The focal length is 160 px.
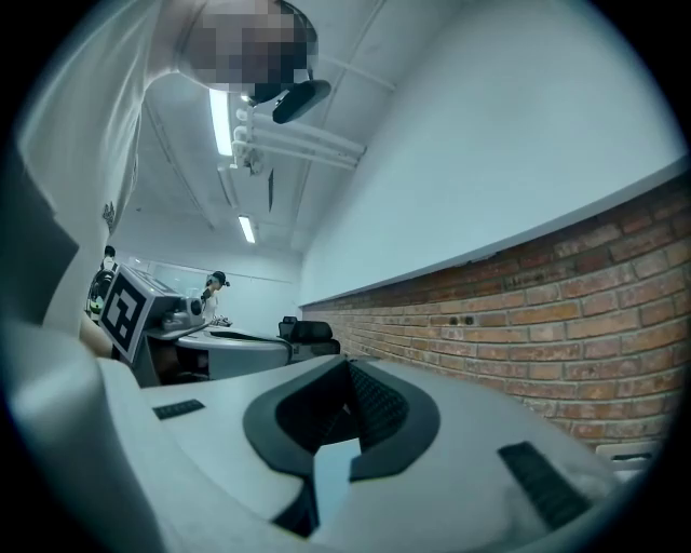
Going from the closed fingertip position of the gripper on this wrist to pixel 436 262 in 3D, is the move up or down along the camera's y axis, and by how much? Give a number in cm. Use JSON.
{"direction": "up", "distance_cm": 8.8}

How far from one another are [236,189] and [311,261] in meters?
1.75

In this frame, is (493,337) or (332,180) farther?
(332,180)

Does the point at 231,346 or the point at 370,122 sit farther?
the point at 370,122

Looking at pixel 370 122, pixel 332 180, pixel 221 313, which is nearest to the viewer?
pixel 370 122

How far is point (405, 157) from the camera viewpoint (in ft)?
2.65

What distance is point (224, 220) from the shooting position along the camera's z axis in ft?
11.06

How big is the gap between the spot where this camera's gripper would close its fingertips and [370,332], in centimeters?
113.2

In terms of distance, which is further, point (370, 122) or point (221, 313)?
point (221, 313)

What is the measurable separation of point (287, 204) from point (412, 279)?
2.71 meters

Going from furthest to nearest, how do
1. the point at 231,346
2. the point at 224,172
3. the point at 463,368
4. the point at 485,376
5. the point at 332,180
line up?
the point at 332,180
the point at 224,172
the point at 463,368
the point at 485,376
the point at 231,346

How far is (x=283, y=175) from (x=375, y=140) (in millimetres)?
1508

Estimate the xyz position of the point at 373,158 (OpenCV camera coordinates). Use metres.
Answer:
(0.211, -0.961, 1.203)

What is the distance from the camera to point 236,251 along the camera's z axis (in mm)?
3861

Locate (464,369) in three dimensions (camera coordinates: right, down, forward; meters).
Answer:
(0.456, 0.382, 0.499)

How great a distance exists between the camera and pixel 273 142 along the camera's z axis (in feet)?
4.30

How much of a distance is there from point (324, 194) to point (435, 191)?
7.002 feet

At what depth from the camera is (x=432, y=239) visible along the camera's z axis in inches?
23.95

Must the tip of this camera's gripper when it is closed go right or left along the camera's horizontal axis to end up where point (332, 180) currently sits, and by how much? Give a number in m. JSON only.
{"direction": "left", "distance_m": 0.219}

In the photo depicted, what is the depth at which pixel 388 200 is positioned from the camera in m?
0.94

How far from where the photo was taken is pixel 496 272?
46.5 centimetres

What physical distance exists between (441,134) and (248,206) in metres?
2.68

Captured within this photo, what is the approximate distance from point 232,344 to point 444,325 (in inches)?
29.68

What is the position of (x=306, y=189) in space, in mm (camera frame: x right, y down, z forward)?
(-638, -1260, 2288)

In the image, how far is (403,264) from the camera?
2.481ft

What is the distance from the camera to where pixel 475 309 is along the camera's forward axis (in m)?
0.52

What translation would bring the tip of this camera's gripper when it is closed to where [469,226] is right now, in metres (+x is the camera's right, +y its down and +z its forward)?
(0.412, -0.206, 0.354)
